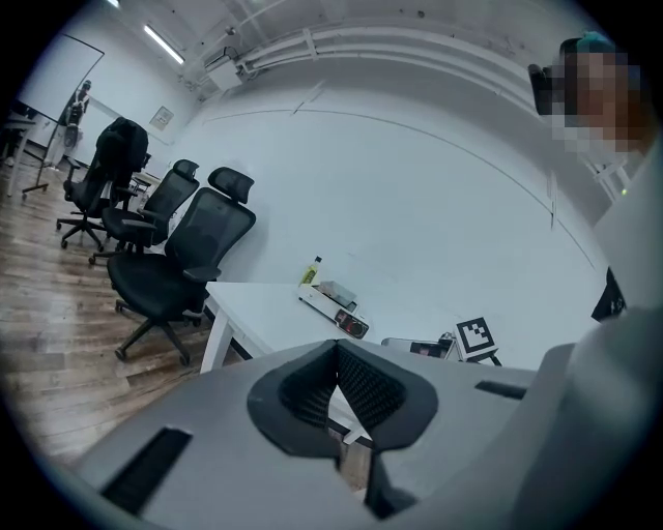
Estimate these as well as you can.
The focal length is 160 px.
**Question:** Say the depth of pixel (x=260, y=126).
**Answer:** about 1390 millimeters

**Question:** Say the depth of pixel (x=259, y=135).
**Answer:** about 1360 millimeters

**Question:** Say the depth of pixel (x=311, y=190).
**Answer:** about 1054 millimeters

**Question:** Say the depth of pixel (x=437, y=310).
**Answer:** about 750 millimeters

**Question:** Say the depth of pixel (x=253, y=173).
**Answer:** about 1265 millimeters

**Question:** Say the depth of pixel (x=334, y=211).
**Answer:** about 984 millimeters

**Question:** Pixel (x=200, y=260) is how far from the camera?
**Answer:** about 861 millimeters

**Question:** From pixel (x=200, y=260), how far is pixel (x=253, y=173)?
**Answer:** about 934 millimeters

